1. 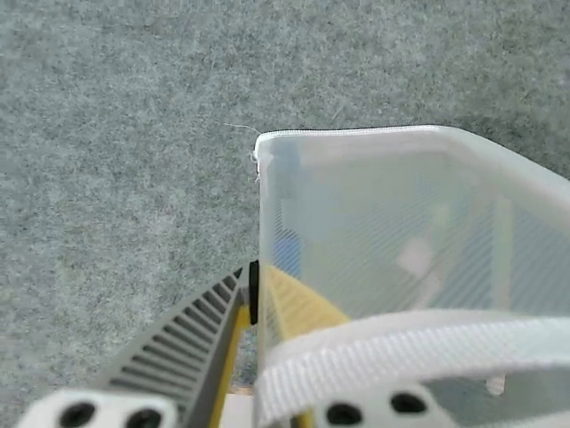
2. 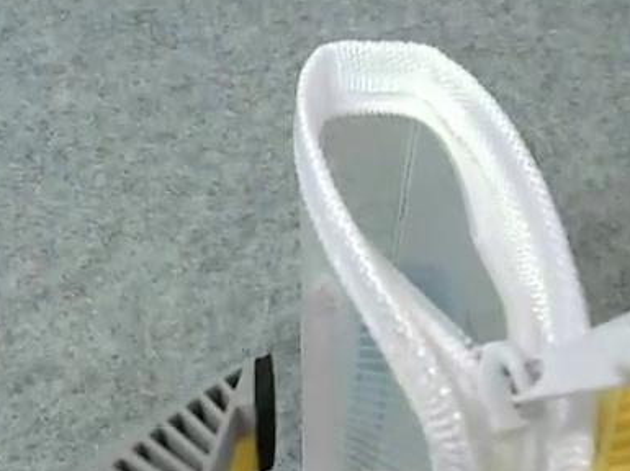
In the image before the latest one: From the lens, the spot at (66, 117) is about two hundred fifty millimetres away.
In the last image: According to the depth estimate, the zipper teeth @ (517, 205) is one hundred twenty-six millimetres from the camera.
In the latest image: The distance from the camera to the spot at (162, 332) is three hundred forty millimetres.
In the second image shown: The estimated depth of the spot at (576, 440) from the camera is one hundred four millimetres.
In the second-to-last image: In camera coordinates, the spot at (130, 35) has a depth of two hundred forty-eight millimetres.
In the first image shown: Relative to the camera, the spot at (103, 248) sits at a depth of two hundred fifty-nine millimetres.
